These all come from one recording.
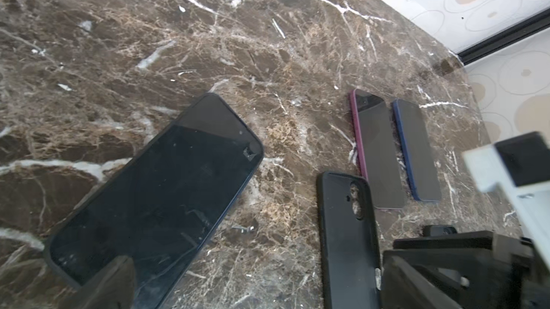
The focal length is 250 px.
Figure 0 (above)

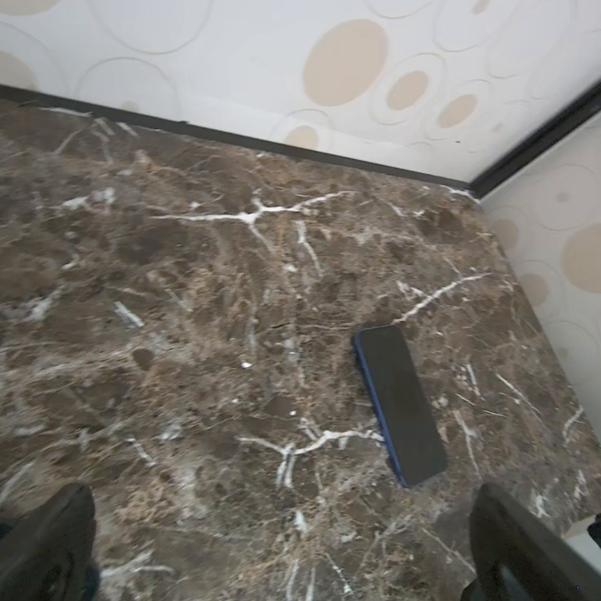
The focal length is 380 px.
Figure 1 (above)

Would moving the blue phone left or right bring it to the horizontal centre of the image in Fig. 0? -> Left.
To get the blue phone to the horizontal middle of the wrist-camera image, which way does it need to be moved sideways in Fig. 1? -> Left.
